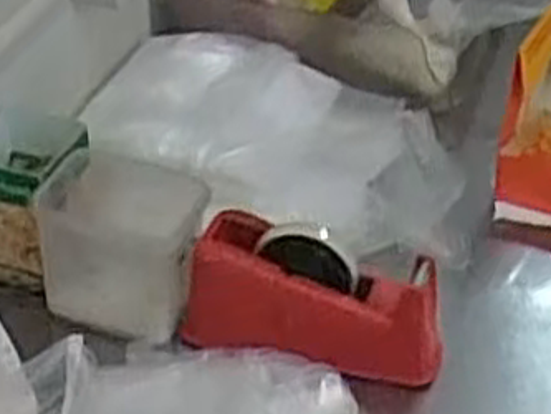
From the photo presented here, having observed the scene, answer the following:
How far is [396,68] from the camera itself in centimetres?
124.5

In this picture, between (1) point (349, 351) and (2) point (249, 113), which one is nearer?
(1) point (349, 351)

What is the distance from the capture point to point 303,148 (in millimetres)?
1125

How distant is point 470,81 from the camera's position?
1247 mm

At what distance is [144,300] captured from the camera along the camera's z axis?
37.76 inches

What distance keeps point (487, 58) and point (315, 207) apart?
0.970 ft

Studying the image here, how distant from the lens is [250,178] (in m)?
1.081

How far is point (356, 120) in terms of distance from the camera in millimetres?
1164

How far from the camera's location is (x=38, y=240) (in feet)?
3.127

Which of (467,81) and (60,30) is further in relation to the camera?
(467,81)

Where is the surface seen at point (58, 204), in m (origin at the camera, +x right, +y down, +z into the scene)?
(-0.168, -0.002, 0.942)

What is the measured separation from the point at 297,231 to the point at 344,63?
0.348 m

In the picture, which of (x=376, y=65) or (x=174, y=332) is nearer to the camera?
(x=174, y=332)

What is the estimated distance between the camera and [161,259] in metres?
0.952

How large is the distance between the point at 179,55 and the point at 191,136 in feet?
0.425

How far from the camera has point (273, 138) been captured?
1.113m

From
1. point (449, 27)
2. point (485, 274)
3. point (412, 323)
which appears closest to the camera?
point (412, 323)

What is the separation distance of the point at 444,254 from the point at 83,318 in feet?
0.957

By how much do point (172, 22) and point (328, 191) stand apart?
0.250m

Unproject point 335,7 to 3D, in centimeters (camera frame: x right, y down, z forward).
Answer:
(6.3, -20.9, 126.1)

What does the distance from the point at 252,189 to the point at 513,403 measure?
11.86 inches

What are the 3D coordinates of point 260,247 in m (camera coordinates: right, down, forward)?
(-0.011, 0.031, 0.923)

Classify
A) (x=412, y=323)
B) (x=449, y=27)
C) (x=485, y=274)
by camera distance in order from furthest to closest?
(x=449, y=27) > (x=485, y=274) > (x=412, y=323)
